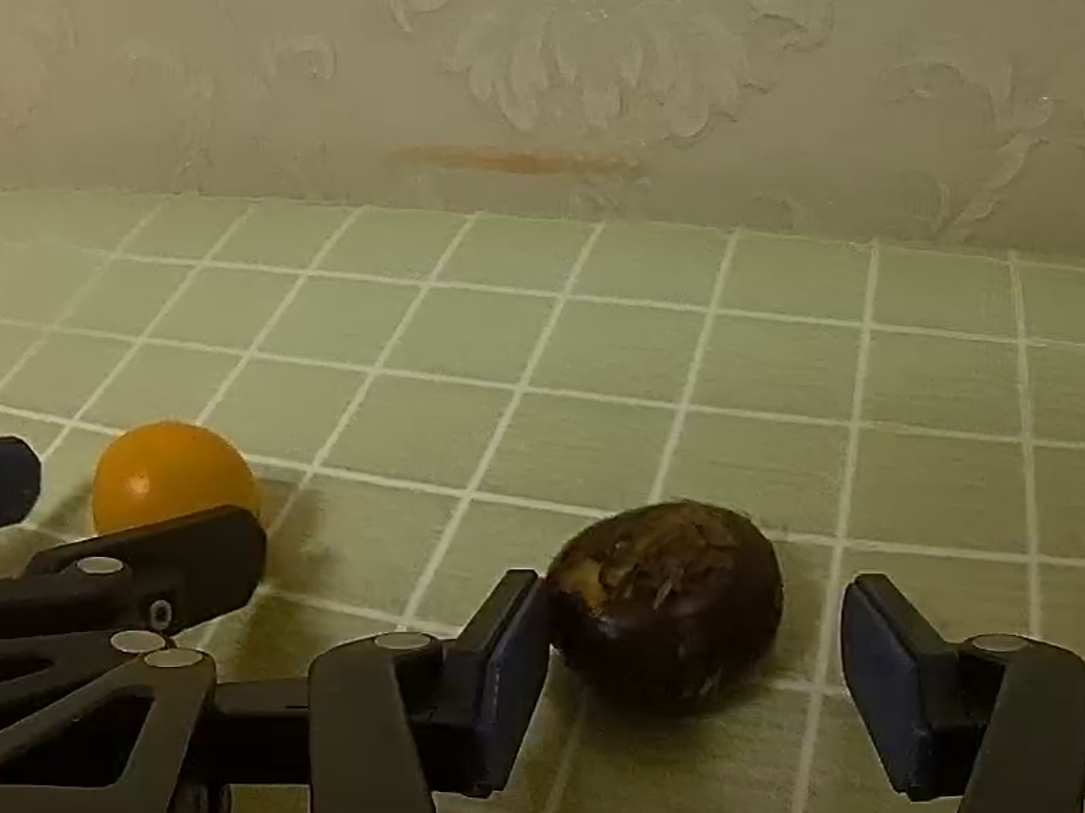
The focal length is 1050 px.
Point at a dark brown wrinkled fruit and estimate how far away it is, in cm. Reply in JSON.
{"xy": [669, 604], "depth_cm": 15.5}
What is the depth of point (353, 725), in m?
0.08
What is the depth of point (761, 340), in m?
0.25
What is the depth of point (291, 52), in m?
0.31
